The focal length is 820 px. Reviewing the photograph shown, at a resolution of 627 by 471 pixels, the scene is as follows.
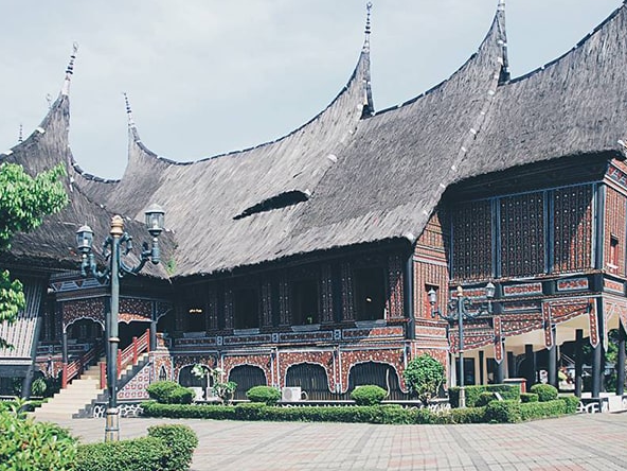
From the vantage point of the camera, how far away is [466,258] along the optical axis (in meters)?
24.4

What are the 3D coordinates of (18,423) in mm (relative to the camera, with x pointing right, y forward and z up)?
(-3422, 9653, -2185)

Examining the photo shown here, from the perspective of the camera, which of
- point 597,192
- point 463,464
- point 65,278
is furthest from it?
point 65,278

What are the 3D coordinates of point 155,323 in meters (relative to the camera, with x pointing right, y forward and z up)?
(-5.66, 29.49, -3.13)

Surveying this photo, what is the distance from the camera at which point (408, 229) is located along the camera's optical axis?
2221 centimetres

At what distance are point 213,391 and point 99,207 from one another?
7725 mm

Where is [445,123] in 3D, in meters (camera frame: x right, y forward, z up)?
(4.28, 26.28, 3.62)

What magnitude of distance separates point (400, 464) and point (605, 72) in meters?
15.7

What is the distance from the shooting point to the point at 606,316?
71.2ft

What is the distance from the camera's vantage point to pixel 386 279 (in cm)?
2389

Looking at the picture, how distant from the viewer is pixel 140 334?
109 ft

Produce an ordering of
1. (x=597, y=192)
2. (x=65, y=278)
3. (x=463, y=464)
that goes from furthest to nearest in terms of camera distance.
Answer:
(x=65, y=278) → (x=597, y=192) → (x=463, y=464)

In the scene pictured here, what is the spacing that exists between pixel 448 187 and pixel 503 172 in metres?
1.88

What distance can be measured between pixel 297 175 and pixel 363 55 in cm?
515

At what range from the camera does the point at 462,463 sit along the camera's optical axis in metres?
12.0

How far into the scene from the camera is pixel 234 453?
1469cm

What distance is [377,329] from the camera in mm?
23765

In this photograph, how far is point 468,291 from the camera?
2423 cm

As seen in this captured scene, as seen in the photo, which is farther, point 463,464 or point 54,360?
point 54,360

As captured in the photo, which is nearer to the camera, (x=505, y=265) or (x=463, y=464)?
(x=463, y=464)

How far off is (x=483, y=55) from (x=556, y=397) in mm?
11698

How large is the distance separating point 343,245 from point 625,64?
968cm
